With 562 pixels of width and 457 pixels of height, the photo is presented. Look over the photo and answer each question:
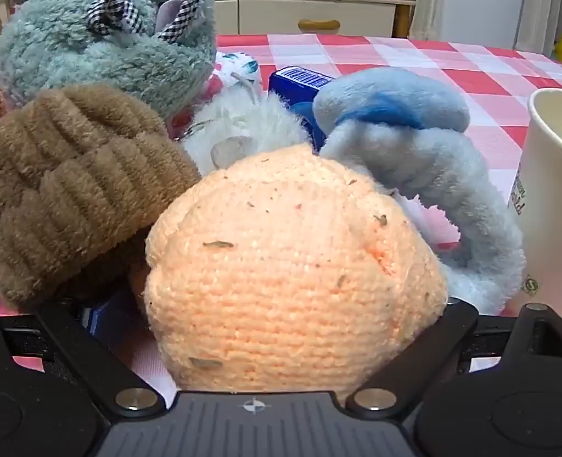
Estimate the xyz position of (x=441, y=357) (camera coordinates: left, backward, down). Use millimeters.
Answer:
(-31, -73, 26)

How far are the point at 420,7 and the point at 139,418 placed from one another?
127.1 centimetres

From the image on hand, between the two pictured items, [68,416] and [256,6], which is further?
[256,6]

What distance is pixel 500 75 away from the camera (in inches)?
11.06

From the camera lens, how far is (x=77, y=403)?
0.054m

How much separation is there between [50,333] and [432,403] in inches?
2.93

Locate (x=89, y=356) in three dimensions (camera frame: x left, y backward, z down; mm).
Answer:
(36, -69, 25)

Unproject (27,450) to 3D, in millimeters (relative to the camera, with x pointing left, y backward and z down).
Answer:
(35, -44, 33)

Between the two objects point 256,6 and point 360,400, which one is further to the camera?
point 256,6

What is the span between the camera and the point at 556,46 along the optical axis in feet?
3.047

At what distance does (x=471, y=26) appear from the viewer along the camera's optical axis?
3.210 feet

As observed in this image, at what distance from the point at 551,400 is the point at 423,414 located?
0.023 m

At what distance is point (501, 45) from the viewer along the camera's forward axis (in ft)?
3.200

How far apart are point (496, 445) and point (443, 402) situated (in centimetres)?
1.2

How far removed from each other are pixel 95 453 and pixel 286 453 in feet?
0.088

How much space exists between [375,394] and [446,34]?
1.225 metres

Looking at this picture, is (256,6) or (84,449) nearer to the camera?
(84,449)

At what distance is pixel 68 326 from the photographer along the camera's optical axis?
0.078 meters

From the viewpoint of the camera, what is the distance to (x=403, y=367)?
2.77 inches

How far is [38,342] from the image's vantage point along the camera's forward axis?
7.8cm

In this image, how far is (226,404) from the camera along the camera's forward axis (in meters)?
0.060
